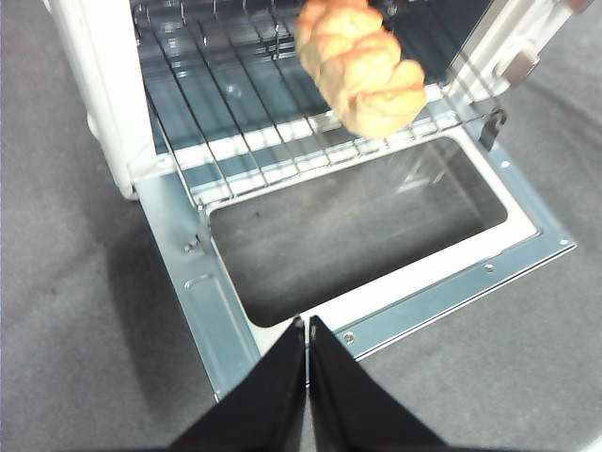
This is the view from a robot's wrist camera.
Pointing the TCP at the bread @ (372, 89) means moving it in the image up.
For the fingers to line up with the bread @ (372, 89), the hand should shift 4 cm right.
Looking down the gripper's axis, the fingertips are behind the oven @ (283, 216) by 21 cm.
Measured left/right from the fingertips, the oven @ (283, 216) sits 2 cm left.
